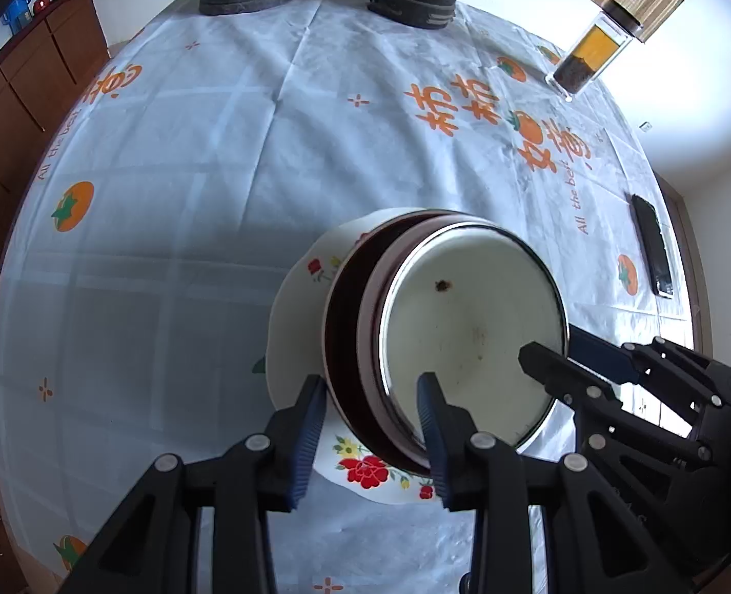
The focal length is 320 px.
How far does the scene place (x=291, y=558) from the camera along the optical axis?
159 mm

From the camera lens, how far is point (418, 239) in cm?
12.5

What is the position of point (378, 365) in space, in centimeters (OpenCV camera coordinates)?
(0.5, 2.4, 10.8)

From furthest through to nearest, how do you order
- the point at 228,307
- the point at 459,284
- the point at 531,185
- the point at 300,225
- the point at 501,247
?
the point at 531,185 > the point at 300,225 > the point at 228,307 > the point at 459,284 > the point at 501,247

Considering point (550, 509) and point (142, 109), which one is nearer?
point (550, 509)

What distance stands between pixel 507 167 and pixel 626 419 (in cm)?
27.0

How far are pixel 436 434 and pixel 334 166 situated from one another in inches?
8.53

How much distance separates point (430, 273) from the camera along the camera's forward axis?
0.167m

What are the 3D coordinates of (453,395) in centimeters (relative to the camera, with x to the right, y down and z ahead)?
(5.0, 5.6, 16.6)

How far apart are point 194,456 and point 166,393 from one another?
4.6 centimetres

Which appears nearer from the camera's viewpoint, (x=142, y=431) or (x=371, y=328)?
(x=371, y=328)

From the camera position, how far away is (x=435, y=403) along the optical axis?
0.317 feet

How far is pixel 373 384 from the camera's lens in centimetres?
10.9

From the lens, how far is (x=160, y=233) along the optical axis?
19.9cm

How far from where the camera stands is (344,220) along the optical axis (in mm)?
228

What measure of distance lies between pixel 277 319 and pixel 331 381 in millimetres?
57

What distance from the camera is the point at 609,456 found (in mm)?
73

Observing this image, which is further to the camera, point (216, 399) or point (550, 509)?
point (216, 399)

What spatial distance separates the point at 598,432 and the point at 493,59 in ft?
1.651

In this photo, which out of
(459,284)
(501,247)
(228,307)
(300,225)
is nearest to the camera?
(501,247)

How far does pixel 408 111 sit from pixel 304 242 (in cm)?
17.6

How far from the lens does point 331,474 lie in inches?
5.60

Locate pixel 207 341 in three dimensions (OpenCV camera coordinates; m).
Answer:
(-0.105, 0.029, 0.188)
